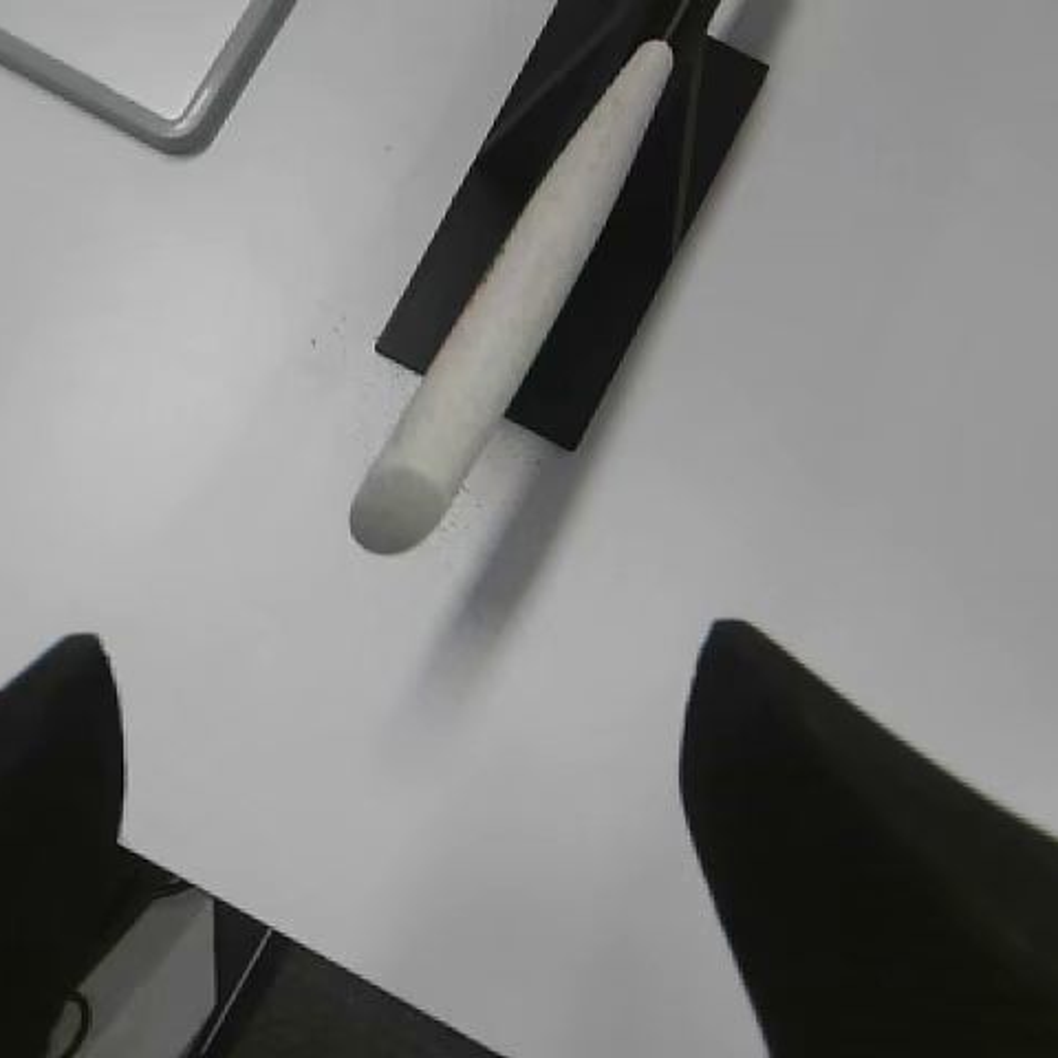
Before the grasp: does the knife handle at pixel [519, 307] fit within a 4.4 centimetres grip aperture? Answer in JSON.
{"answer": true}
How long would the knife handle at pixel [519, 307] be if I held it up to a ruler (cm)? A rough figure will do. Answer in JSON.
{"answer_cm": 13}
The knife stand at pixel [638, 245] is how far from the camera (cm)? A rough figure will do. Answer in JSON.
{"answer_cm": 38}
